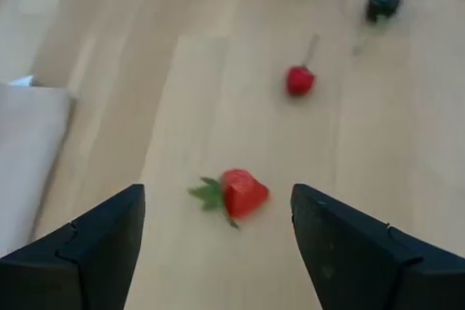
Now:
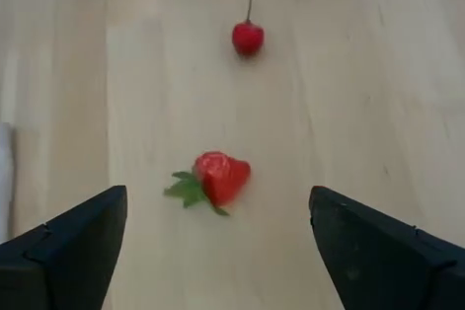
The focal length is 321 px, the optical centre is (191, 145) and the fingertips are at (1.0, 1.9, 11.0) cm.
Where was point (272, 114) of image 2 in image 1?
[303, 152]
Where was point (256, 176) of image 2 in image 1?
[272, 202]
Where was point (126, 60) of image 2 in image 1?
[188, 70]
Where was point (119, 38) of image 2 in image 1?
[187, 50]
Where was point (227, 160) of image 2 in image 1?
[251, 180]
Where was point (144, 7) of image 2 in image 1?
[217, 27]
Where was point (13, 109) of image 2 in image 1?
[79, 82]
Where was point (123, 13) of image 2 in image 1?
[197, 28]
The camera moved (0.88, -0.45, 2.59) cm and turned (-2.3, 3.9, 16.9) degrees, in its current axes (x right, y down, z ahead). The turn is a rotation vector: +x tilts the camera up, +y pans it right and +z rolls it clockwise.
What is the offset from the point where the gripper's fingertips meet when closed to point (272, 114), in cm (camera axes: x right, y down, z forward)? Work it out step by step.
Same point in image 1: (303, 152)
Lens distortion: small
Corrected for the turn = (303, 152) rotated by (2.3, -3.9, -16.9) degrees = (275, 110)
Shift in y = 110 - 114 = -4 px, too small to triangulate
Depth ≈ 21.6 cm
Right of the camera = (x - centre x) * depth / focal length = (272 - 191) * 21.6 / 321 = 5.5 cm
Down from the camera = (y - centre y) * depth / focal length = (114 - 145) * 21.6 / 321 = -2.1 cm
From the fingertips = (right, down, depth) - fingertips = (5.5, -2.1, 21.6) - (1.0, 1.9, 11.0) = (4.5, -4.0, 10.6) cm
Is that point where the fingertips would close? no
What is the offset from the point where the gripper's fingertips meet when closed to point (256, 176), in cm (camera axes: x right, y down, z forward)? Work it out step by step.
Same point in image 1: (272, 202)
Lens distortion: small
Corrected for the turn = (272, 202) rotated by (2.3, -3.9, -16.9) degrees = (260, 166)
Shift in y = 166 - 176 = -10 px
Pixels from centre = 166 - 145 = 21 px
Depth = (focal length * move down - pixels from centre * move ahead) / shift = (321 * (-0.45) - 21 * 2.59) / (-10) = (-144.45 - 54.39) / (-10) = -198.84 / (-10) = 19.9 cm
Right of the camera = (x - centre x) * depth / focal length = (256 - 191) * 19.9 / 321 = 4.0 cm
Down from the camera = (y - centre y) * depth / focal length = (176 - 145) * 19.9 / 321 = 1.9 cm
From the fingertips = (right, down, depth) - fingertips = (4.0, 1.9, 19.9) - (1.0, 1.9, 11.0) = (3.0, 0.0, 8.9) cm
Is that point where the fingertips would close? no
